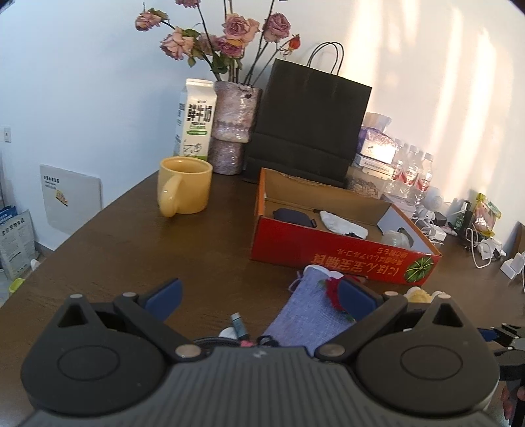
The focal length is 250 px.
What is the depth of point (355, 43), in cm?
53.9
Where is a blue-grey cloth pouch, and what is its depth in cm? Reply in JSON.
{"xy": [311, 321], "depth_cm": 25.4}
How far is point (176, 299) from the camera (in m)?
0.120
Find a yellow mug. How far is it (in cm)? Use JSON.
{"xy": [184, 185], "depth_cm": 38.4}
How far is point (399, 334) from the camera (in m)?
0.060
